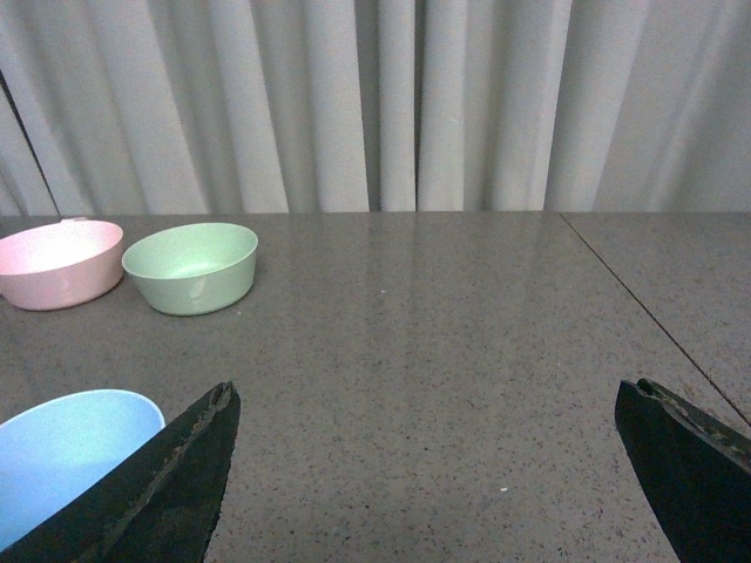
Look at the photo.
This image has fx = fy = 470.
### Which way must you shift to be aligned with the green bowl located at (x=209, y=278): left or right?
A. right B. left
B

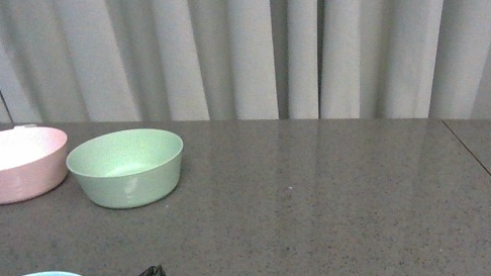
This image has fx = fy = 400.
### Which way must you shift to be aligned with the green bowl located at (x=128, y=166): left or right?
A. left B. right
A

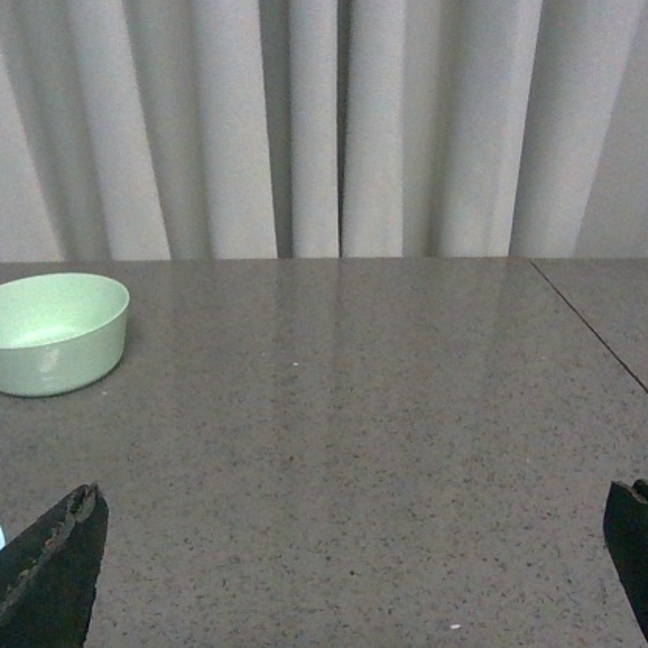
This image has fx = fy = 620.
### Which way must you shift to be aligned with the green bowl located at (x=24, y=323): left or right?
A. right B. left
B

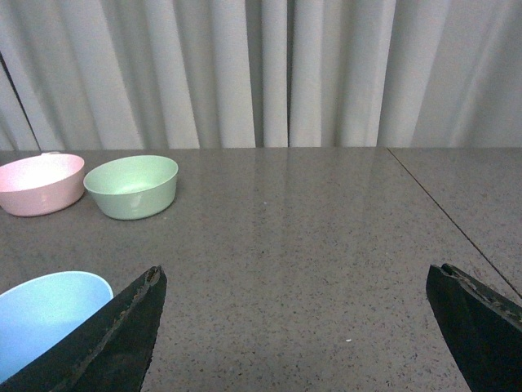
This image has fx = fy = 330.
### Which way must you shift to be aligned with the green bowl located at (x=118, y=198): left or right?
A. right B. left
B

